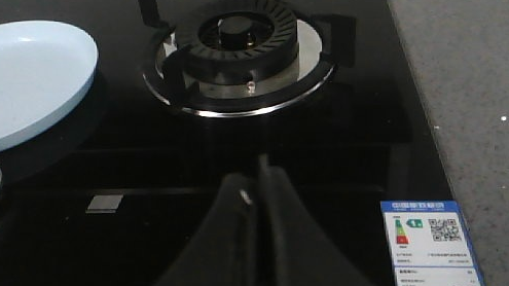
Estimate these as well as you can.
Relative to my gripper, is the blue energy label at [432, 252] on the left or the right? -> right
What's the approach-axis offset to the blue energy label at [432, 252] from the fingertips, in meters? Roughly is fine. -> 0.14
